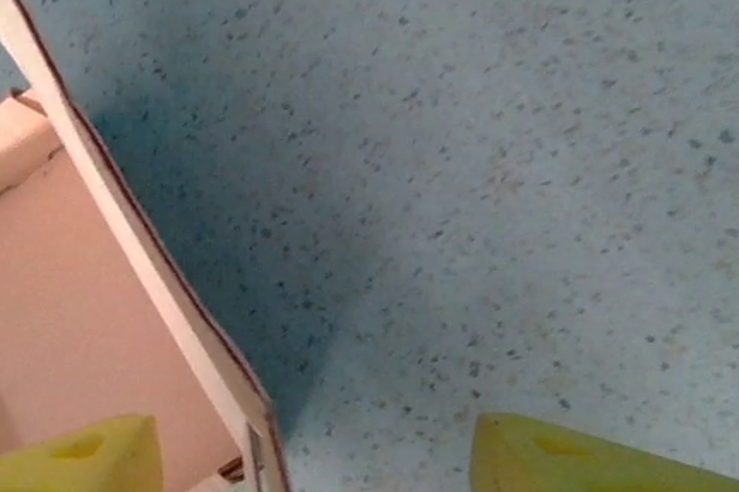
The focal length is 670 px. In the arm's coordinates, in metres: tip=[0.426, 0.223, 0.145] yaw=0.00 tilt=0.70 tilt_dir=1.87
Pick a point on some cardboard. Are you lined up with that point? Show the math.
Cardboard: pixel (6, 302)
Where the gripper would land if it went straight down: (409, 382)
Error right in the image ≈ -0.157 m
Error up in the image ≈ 0.029 m
Image right, in the arm's axes = (cos(yaw), sin(yaw)) = (cos(0.00), sin(0.00)) = (1.000, 0.000)
Image up, in the arm's axes = (-sin(yaw), cos(yaw)) = (0.000, 1.000)
Move = error right * image right + error up * image up = -0.157 * (1.000, 0.000) + 0.029 * (0.000, 1.000) = (-0.157, 0.029) m
New position = tip + move = (0.426, 0.223) + (-0.157, 0.029) = (0.269, 0.252) m
Length of the move = sqrt((-0.157)^2 + 0.029^2) = 0.160 m
Lined up (within 0.02 m)? 0.160 >= 0.02, so no
